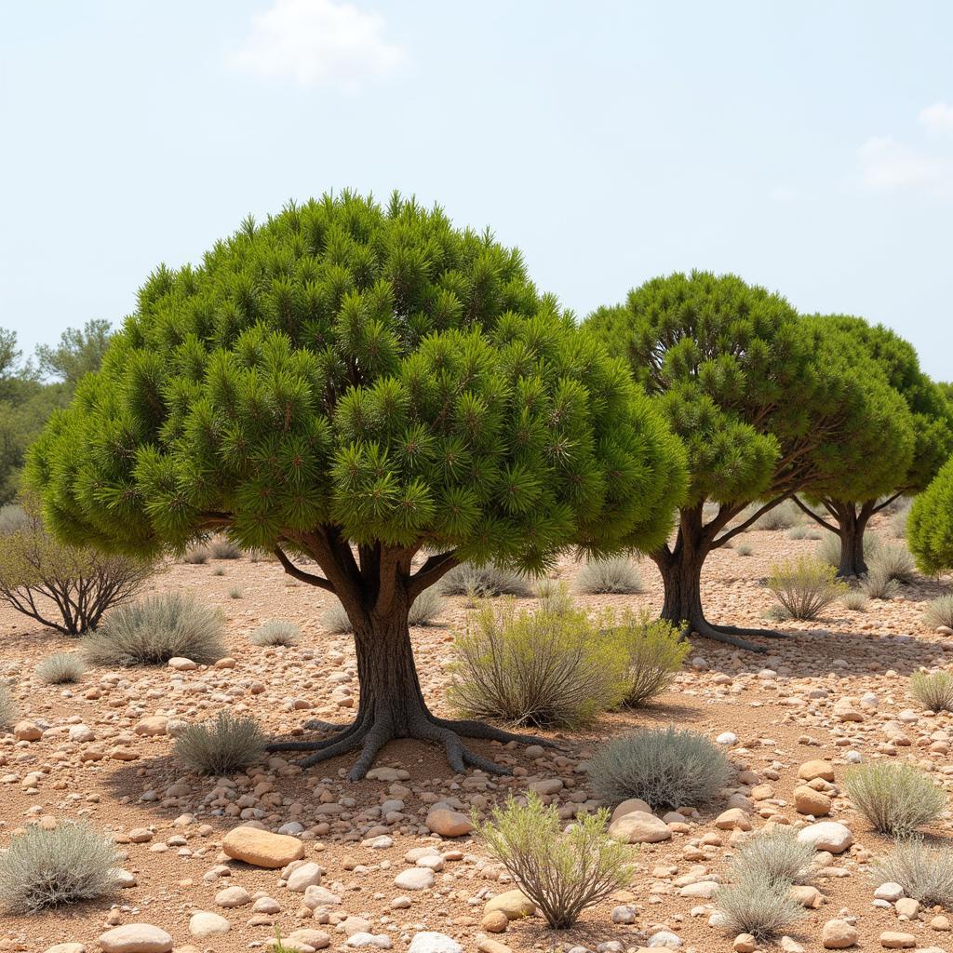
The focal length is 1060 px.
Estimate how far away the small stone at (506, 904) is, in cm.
535.9
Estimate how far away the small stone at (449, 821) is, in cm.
654.7
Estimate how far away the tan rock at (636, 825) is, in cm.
645.7
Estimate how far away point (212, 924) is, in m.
5.258
